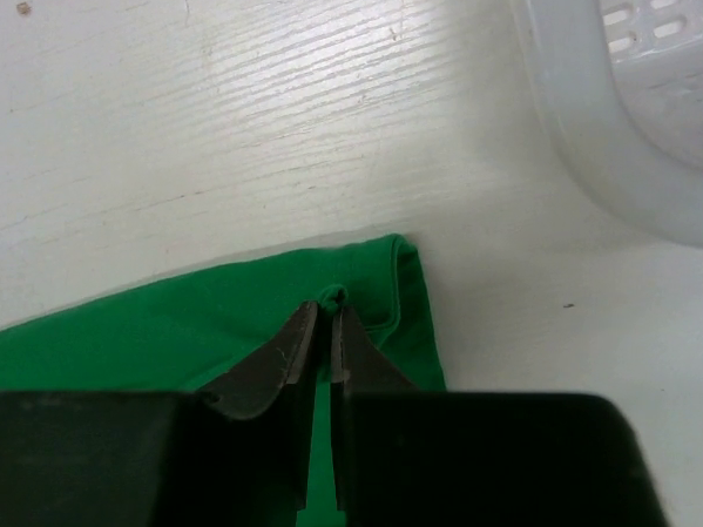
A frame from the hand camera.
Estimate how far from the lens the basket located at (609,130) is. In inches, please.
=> Depth: 3.3 in.
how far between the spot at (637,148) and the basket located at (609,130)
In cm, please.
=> They're about 0.7 cm apart.
